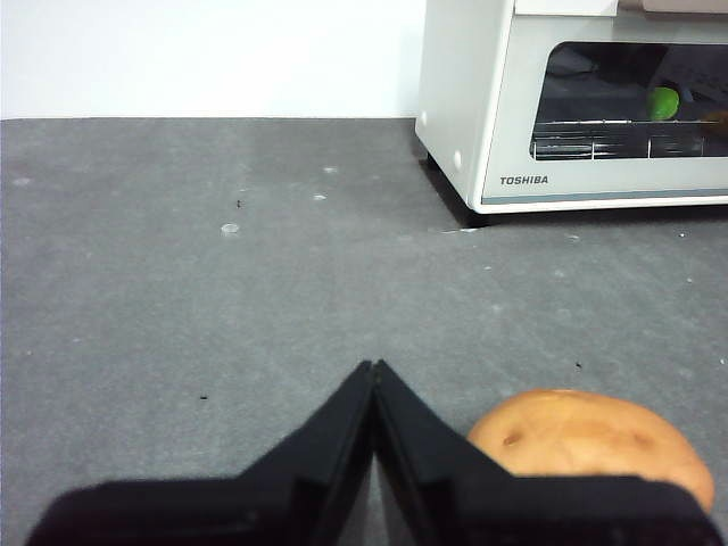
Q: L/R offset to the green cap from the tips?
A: Right by 8.8 inches
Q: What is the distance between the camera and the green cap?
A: Roughly 15.7 inches
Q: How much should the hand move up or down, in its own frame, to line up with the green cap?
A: Up by 2.1 inches
